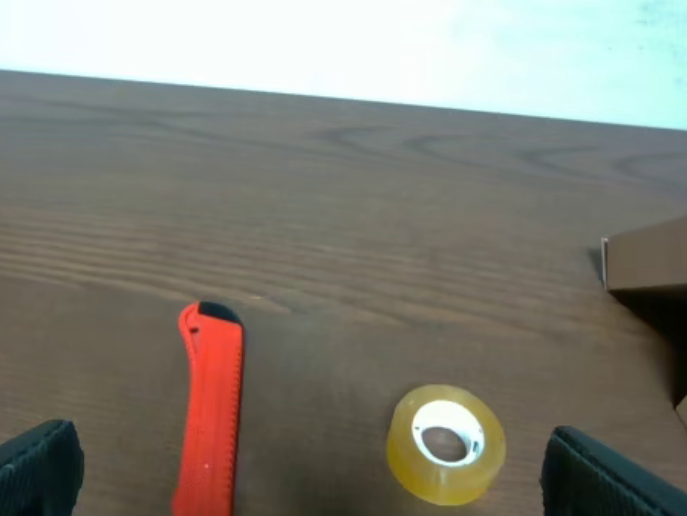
Exercise: find the lateral displacement from the fingertips to the yellow tape roll near (449, 481). (in centimeters)
6.4 cm to the right to line up with the yellow tape roll near (449, 481).
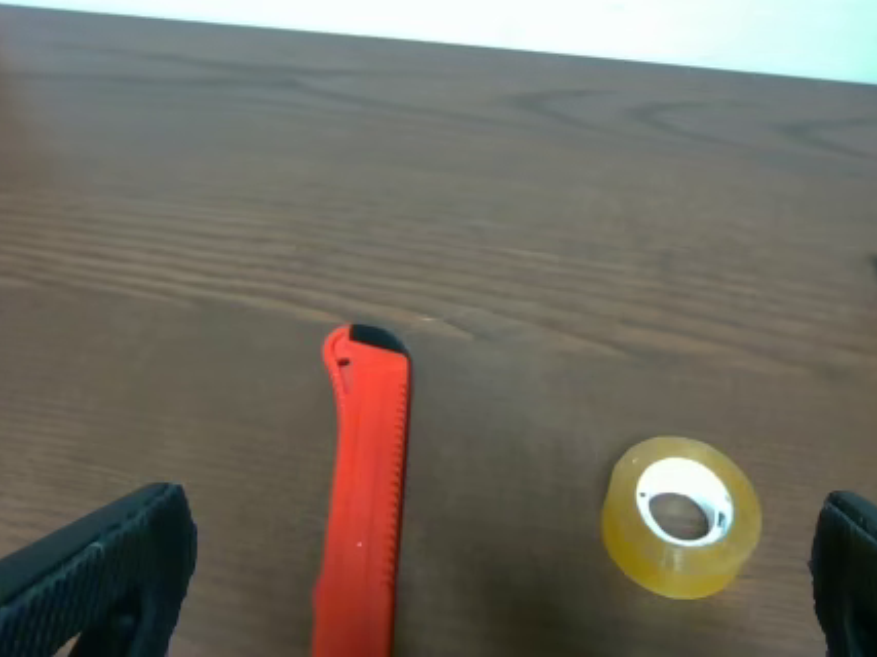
Exercise: find the lateral displacement from the fingertips to the red box cutter near (366, 360). (in centimeters)
5.5 cm to the left to line up with the red box cutter near (366, 360).
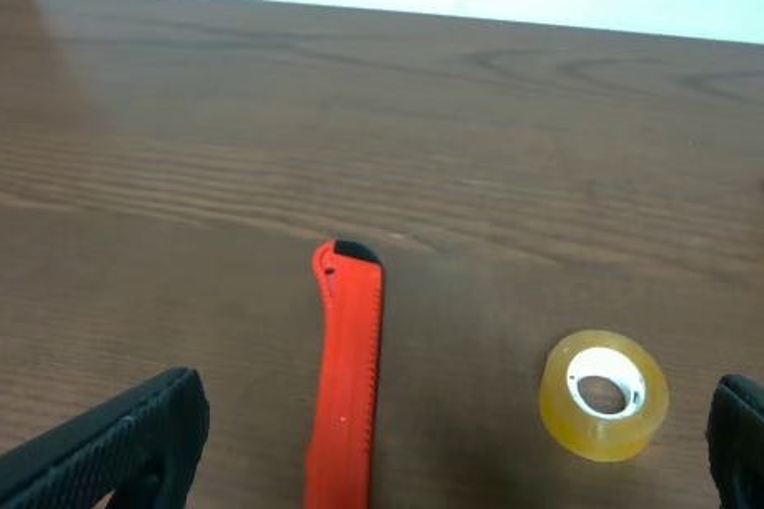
Exercise: find the lateral displacement from the fingertips to the red box cutter near (347, 266). (in centimeters)
5.5 cm to the left to line up with the red box cutter near (347, 266).
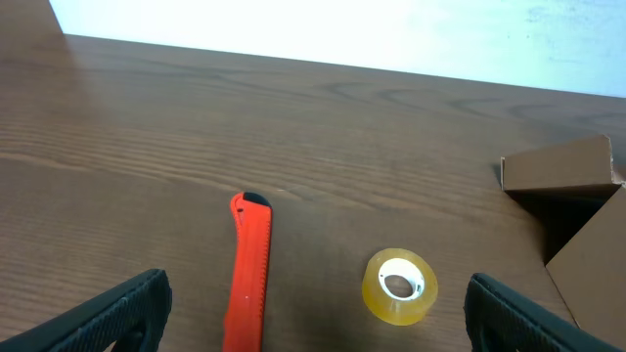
Exercise: find the lateral displacement from the fingertips to the yellow tape roll near (401, 311). (in centimeters)
6.1 cm to the right to line up with the yellow tape roll near (401, 311).
